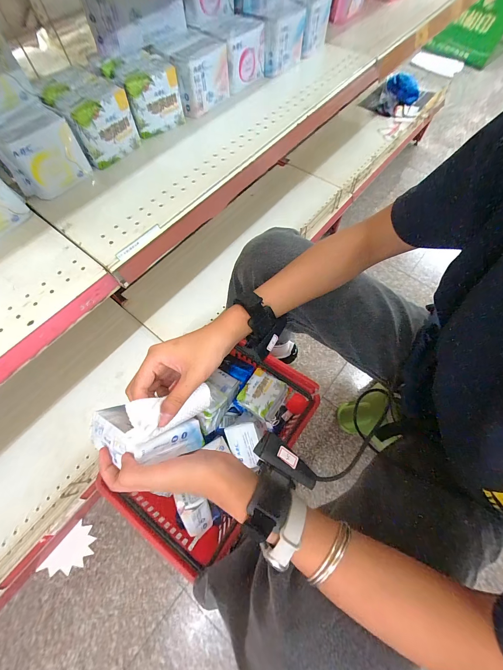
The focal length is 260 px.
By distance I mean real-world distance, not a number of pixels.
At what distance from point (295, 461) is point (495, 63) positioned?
7.724 feet

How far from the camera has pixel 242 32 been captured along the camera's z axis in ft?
1.578

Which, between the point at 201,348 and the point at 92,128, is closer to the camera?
the point at 201,348

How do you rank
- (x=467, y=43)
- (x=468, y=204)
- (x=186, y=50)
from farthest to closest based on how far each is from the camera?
1. (x=467, y=43)
2. (x=186, y=50)
3. (x=468, y=204)

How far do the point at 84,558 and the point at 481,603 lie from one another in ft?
2.619

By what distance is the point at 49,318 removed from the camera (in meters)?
0.341

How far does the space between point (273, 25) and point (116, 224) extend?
491mm

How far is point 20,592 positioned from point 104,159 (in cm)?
95.5

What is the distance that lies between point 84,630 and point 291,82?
1342 millimetres

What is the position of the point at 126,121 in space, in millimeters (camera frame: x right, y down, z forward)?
(-209, -358, 432)

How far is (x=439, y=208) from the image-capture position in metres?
0.294

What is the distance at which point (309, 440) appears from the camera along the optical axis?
75.4 cm

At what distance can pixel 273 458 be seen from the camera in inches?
11.06

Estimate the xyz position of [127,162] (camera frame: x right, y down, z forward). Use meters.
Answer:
(-0.228, -0.317, 0.475)

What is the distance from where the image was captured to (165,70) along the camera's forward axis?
0.433 m

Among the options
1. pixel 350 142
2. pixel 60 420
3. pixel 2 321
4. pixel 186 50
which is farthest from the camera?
pixel 350 142

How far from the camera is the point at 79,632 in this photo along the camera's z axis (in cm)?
58.2

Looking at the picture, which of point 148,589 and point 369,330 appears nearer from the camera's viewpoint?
point 369,330

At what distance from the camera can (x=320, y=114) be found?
0.567m

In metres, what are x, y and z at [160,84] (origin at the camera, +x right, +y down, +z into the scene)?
(-0.154, -0.424, 0.436)

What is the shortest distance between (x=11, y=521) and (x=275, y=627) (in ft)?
1.962

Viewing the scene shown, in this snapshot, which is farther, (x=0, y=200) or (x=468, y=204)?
(x=0, y=200)

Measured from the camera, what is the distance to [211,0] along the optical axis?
459mm
